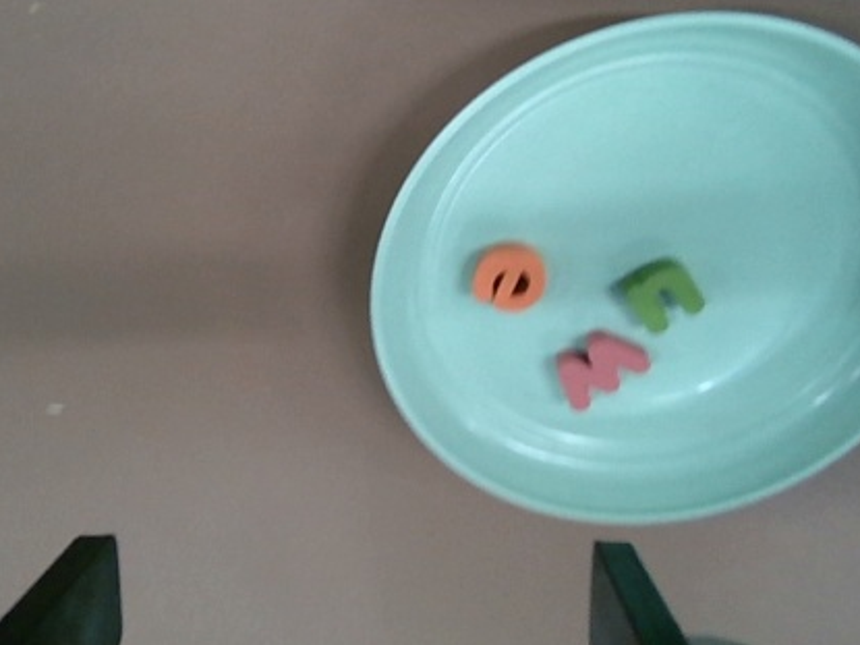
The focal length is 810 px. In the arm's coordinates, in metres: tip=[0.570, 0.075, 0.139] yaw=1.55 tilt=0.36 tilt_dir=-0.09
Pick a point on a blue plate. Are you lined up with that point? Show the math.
Blue plate: pixel (738, 148)
Where the gripper would land: (386, 283)
Error right in the image: about 0.117 m
Error up in the image: about 0.040 m
Image right, in the arm's axes = (cos(yaw), sin(yaw)) = (cos(1.55), sin(1.55)) = (0.021, 1.000)
Image up, in the arm's axes = (-sin(yaw), cos(yaw)) = (-1.000, 0.021)
Move = error right * image right + error up * image up = 0.117 * (0.021, 1.000) + 0.040 * (-1.000, 0.021) = (-0.038, 0.118) m
Goal = tip + move = (0.570, 0.075) + (-0.038, 0.118) = (0.532, 0.193) m
Distance to move = sqrt((-0.038)^2 + 0.118^2) = 0.124 m
Lined up (within 0.02 m)? 0.124 >= 0.02, so no
